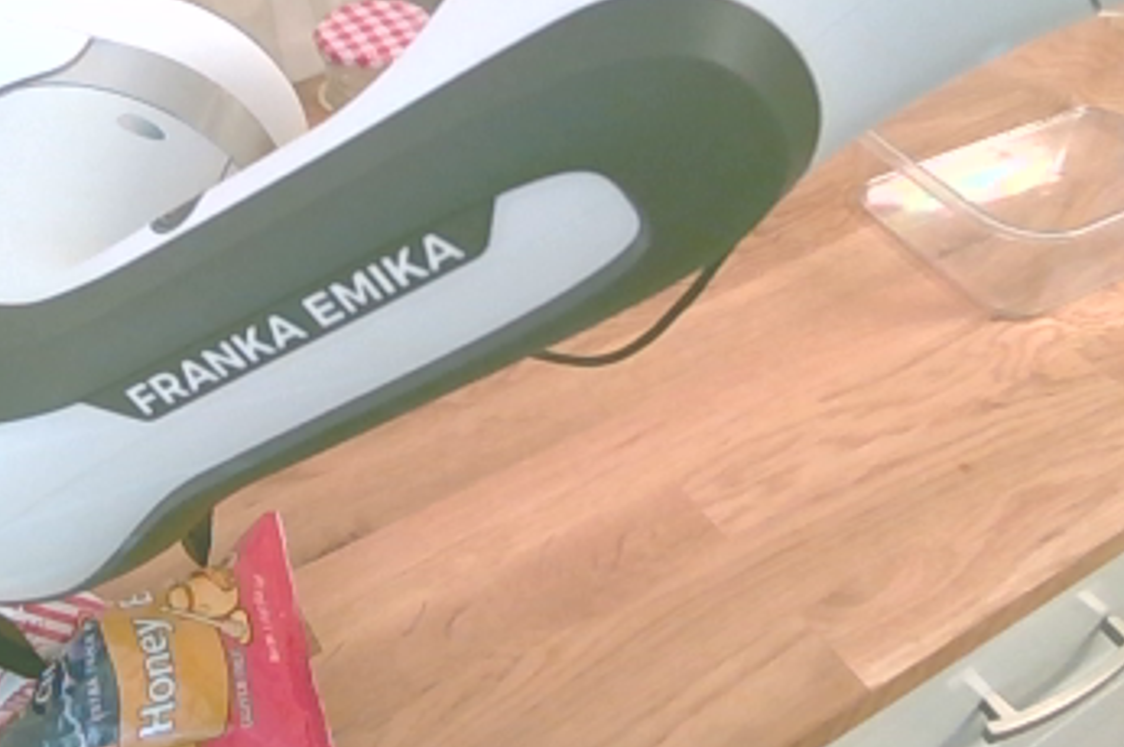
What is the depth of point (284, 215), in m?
0.242
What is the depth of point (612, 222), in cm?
23.7
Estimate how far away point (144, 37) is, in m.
0.358
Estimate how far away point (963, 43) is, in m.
0.243
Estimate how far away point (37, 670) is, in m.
0.552
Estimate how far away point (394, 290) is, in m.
0.247
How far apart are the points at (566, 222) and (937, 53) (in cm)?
7.7
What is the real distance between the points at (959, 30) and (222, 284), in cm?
14.7
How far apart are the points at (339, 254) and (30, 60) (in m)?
0.147
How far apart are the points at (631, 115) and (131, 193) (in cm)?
15.1
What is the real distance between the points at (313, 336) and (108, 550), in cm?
8.8
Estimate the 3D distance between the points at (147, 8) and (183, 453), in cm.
14.6
